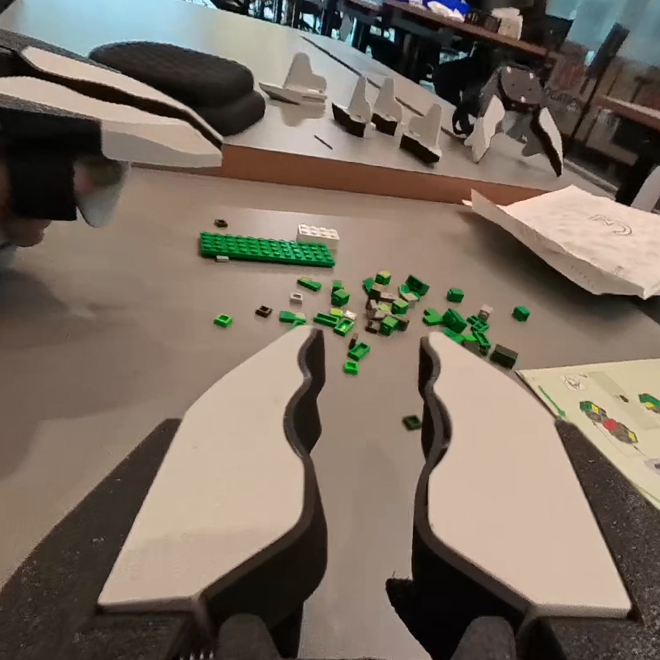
Q1. Depth of the long flat green plate at pixel (265, 249) from the viewer?
A1. about 35.8 cm

Q2. How long would a straight line from the surface at (461, 366) to the long flat green plate at pixel (265, 249) be?
A2. about 26.9 cm

Q3. How far off is the surface at (422, 426) from whoever took this picture?
A3. about 24.3 cm

Q4. I need to know if the surface at (494, 153) is closer than 200 cm to the camera. (yes/no)
A4. yes

Q5. quick check: the surface at (461, 366) or the surface at (45, 530) closer to cam?
A5. the surface at (461, 366)

Q6. Estimate how far from the lens the surface at (553, 491) is.
A6. about 7.3 cm

Q7. Given 10 cm, is the surface at (593, 604) nearer the camera than that? (yes/no)
A7. yes

Q8. From where this photo was taken, how far away is the surface at (240, 377)?
A8. about 10.7 cm

